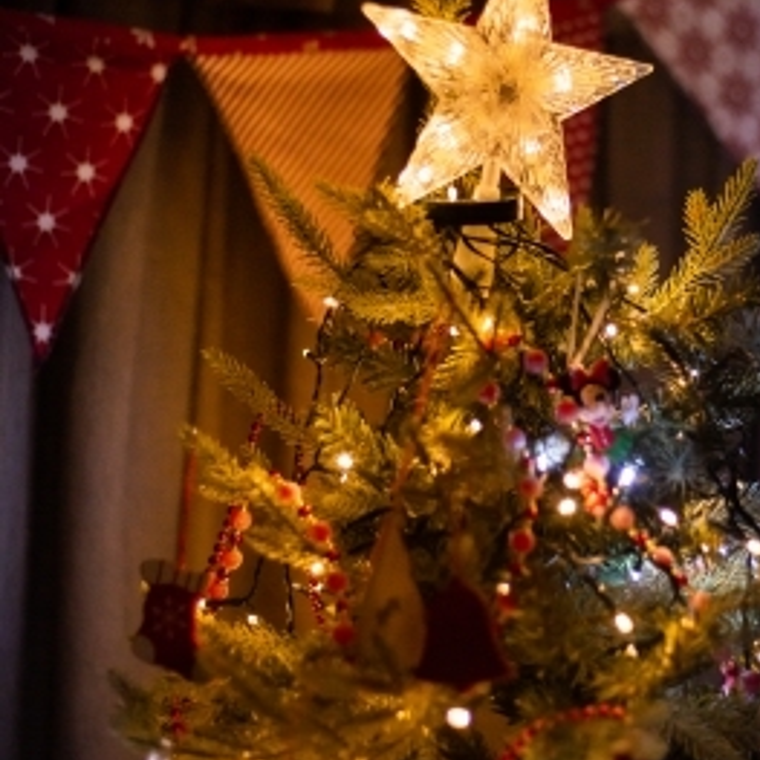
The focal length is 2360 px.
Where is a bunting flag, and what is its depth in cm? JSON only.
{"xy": [304, 117], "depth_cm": 174.0}
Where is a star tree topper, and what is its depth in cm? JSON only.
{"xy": [501, 88], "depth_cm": 147.8}
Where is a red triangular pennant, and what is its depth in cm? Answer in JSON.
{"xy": [720, 44], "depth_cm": 186.7}
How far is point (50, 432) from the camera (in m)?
1.767
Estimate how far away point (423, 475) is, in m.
1.411
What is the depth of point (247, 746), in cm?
135.7
